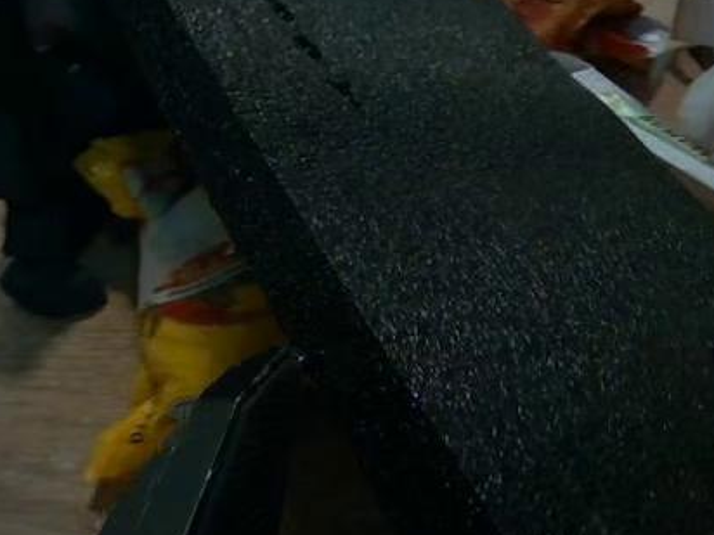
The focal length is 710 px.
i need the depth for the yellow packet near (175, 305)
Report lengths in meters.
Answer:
0.167 meters.
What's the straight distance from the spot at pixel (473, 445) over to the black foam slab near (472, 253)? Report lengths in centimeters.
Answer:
About 3.9 centimeters, straight-line.
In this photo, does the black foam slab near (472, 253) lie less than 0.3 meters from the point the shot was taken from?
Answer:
yes
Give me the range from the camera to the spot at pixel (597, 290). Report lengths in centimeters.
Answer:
Looks like 12.7 centimeters.
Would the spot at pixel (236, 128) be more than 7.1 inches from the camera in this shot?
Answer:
no
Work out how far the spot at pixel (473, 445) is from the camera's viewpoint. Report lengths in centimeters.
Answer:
Depth: 10.0 centimeters.
